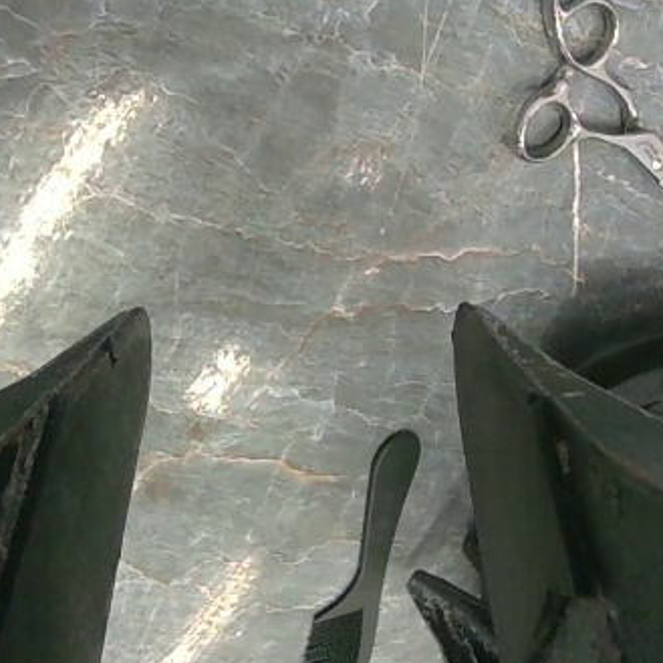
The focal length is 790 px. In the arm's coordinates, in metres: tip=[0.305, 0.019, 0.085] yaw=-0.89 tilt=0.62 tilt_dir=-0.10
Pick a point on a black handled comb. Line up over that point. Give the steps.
Black handled comb: at (341, 641)
Spot straight below the gripper: (174, 183)
Offset right in the image ≈ 0.059 m
Offset up in the image ≈ -0.233 m
Image right, in the arm's axes = (cos(yaw), sin(yaw)) = (cos(-0.89), sin(-0.89)) = (0.629, -0.777)
Image up, in the arm's axes = (-sin(yaw), cos(yaw)) = (0.777, 0.629)
Move = offset right × image right + offset up × image up = 0.059 × (0.629, -0.777) + (-0.233) × (0.777, 0.629) = (-0.144, -0.192) m
Goal = tip + move = (0.305, 0.019) + (-0.144, -0.192) = (0.161, -0.173) m
Length of the move = √((-0.144)² + (-0.192)²) = 0.240 m
Lined up to begin with (within 0.02 m)? 0.240 ≥ 0.02, so no
